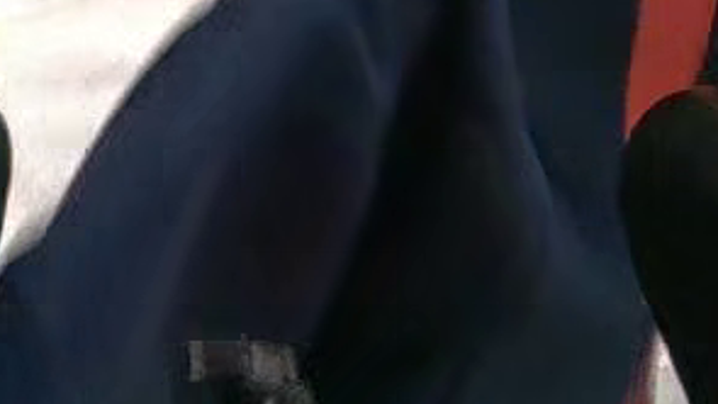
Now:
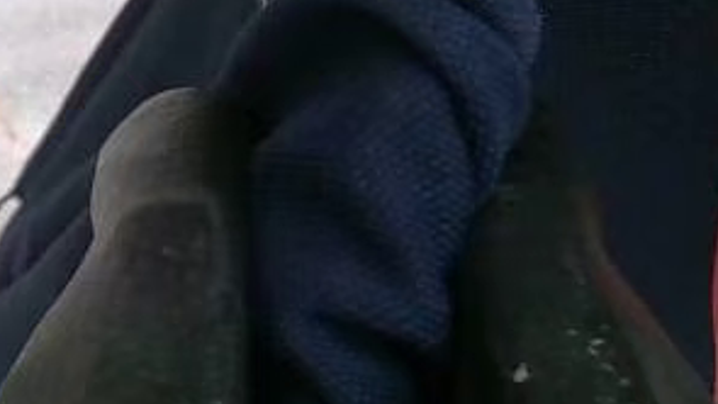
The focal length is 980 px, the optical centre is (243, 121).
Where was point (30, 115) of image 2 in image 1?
hidden
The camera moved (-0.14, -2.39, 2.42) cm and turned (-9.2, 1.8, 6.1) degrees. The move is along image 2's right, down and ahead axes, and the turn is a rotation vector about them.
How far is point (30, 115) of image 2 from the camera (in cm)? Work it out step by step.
Same point in image 1: hidden, so can't triangulate
Depth by eye: about 79.0 cm
